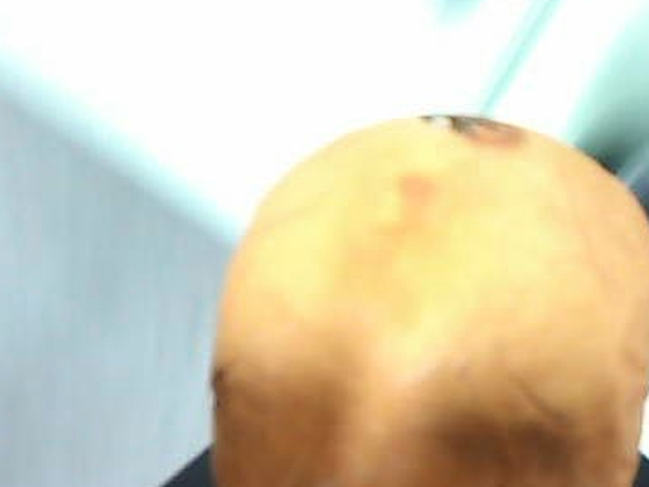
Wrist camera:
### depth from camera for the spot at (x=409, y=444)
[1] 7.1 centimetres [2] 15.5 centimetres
[1] 7.1 centimetres

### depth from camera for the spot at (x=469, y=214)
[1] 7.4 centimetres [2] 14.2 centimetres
[1] 7.4 centimetres

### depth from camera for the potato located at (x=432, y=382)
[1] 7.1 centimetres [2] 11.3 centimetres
[1] 7.1 centimetres

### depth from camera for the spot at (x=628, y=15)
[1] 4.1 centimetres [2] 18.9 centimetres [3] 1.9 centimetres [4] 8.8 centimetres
[2] 18.9 centimetres

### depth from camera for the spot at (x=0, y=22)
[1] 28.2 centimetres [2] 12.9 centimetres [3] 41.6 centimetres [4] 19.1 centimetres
[4] 19.1 centimetres

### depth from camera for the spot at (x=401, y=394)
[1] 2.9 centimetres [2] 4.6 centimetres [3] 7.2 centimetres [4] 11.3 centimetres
[3] 7.2 centimetres

